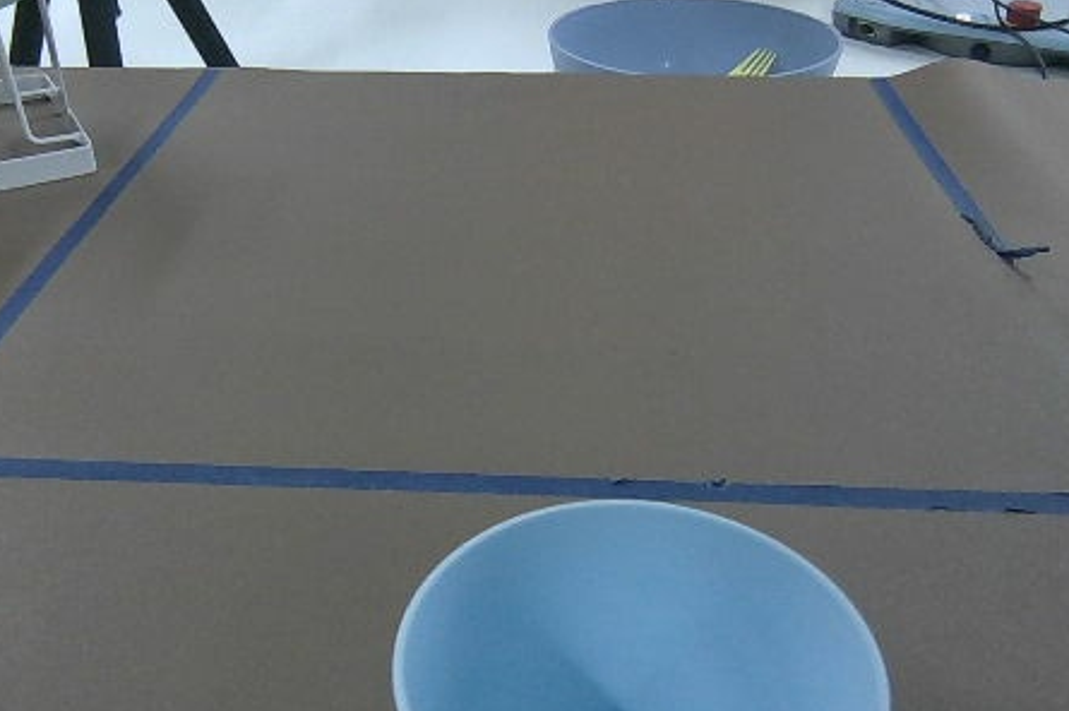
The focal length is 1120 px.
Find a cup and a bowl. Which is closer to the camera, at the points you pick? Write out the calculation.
Cup: pixel (652, 630), depth ≈ 21.9 cm
Bowl: pixel (640, 34), depth ≈ 82.7 cm
Depths: 21.9 < 82.7
Closer: cup
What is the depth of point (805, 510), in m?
0.340
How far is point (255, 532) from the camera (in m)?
0.334
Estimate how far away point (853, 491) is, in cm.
34.7
